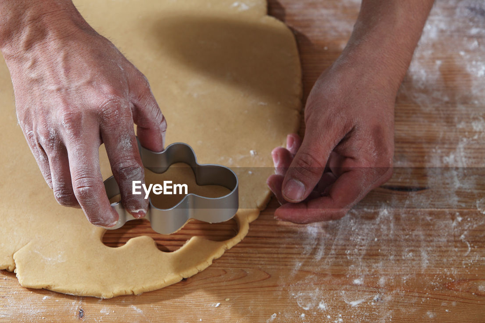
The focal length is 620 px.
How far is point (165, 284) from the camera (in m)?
0.454
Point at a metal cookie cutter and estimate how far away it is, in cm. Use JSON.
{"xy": [190, 200], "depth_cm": 44.6}
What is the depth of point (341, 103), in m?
0.464
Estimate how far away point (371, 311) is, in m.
0.452
